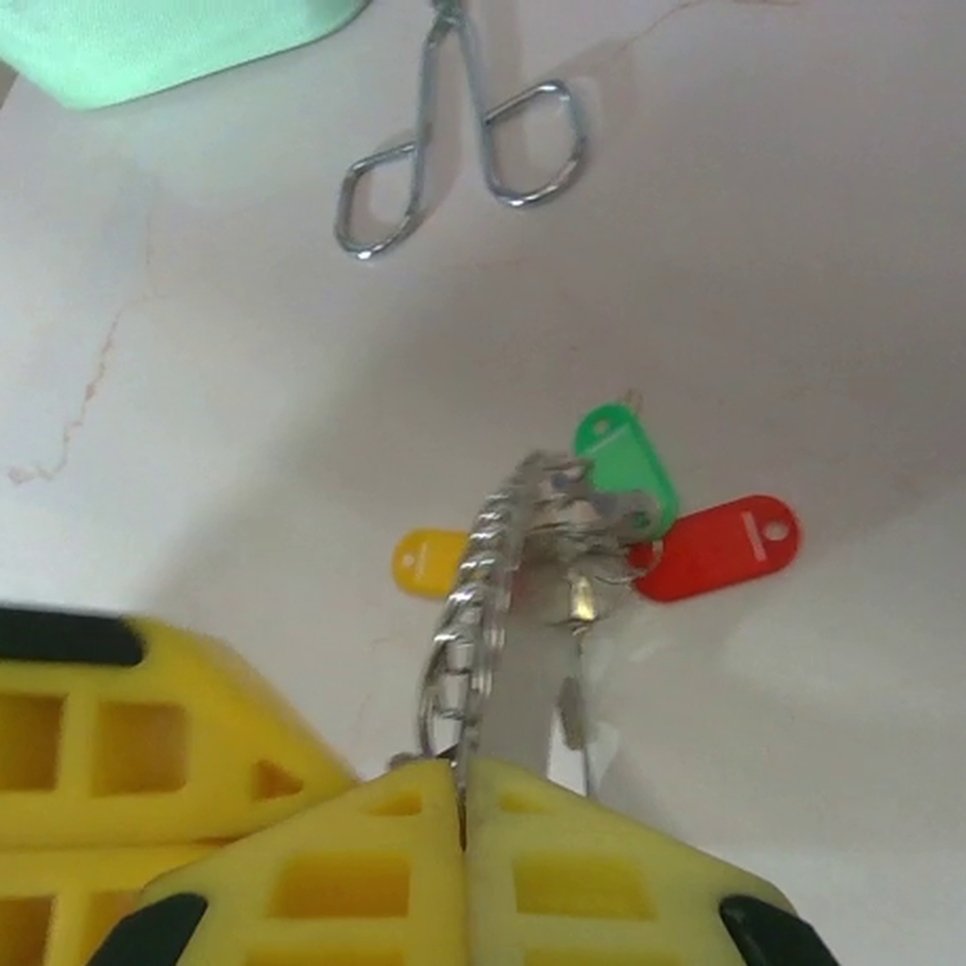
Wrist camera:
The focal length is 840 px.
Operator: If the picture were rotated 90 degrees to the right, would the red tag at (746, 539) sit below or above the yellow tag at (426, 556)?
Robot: below
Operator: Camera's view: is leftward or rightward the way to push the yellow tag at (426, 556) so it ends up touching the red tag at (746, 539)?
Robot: rightward
